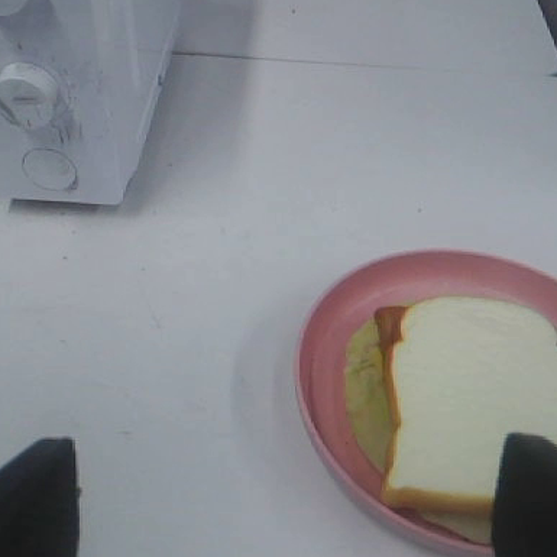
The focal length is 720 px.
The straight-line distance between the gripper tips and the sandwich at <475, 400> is 26.5 cm.
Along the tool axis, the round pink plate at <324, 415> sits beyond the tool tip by 24.9 cm.
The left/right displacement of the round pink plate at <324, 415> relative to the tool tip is 2.6 cm to the right.
